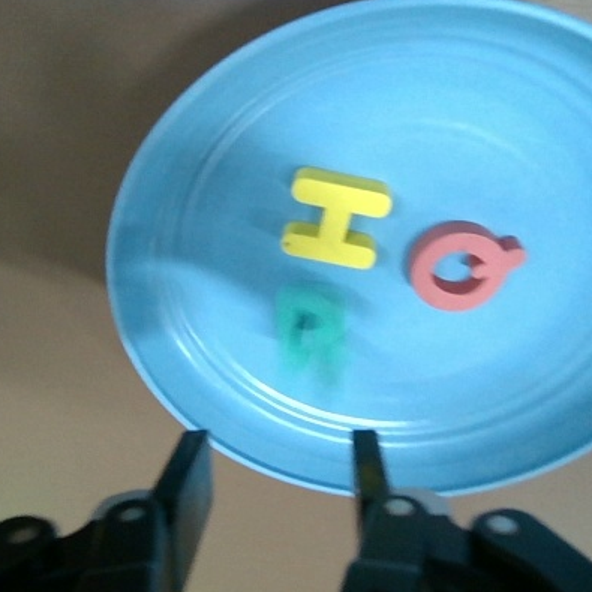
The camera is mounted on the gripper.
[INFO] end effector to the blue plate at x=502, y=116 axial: 2.0 cm
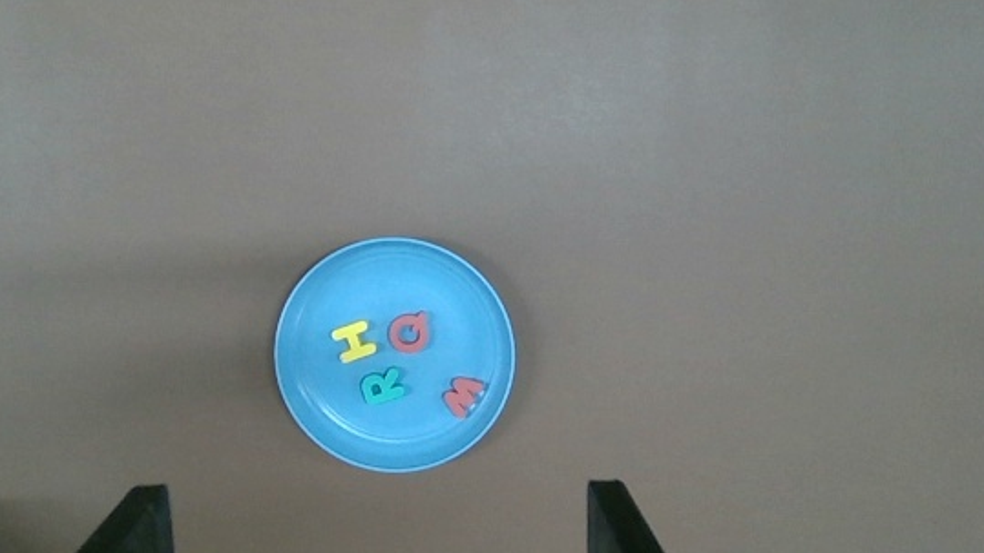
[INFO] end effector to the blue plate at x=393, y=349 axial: 42.6 cm
